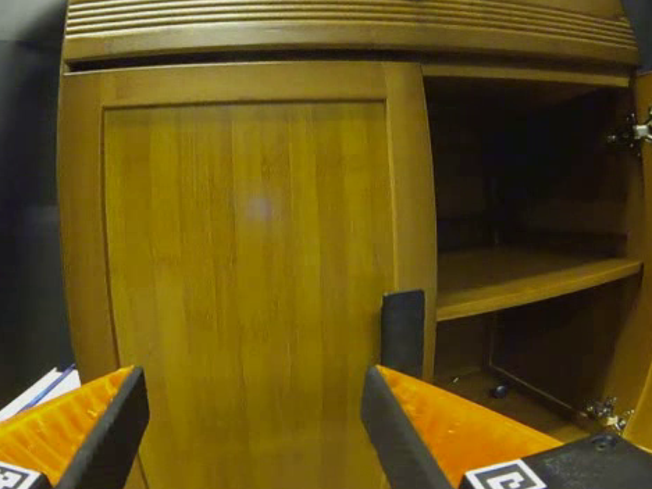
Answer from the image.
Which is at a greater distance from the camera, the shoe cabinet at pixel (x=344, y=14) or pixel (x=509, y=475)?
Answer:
shoe cabinet at pixel (x=344, y=14)
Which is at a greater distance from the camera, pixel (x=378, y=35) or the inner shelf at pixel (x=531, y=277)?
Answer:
inner shelf at pixel (x=531, y=277)
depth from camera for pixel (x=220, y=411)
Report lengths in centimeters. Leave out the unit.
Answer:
30.3
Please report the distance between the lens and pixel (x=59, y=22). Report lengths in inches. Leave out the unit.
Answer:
20.5
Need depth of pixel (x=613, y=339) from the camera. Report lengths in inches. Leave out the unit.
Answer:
17.4
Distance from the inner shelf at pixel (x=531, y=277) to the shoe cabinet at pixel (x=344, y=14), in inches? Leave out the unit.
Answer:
12.6
